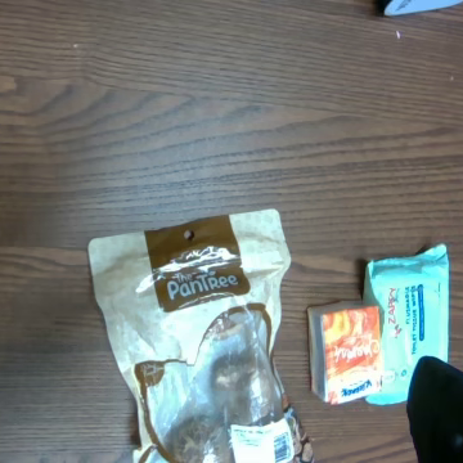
Q: Give me a length estimate for the red packet located at 346,329. (Unit: metres)
A: About 0.078 meters
Q: the red packet located at 346,329, width
(Unit: metres)
A: About 0.056 meters
Q: Based on this photo, what's the distance between the snack packet located at 185,277 and the red packet located at 346,329? (Unit: metres)
A: About 0.139 meters
Q: How far away from the viewer does the red packet located at 346,329 sit? (Unit: metres)
A: About 0.333 meters
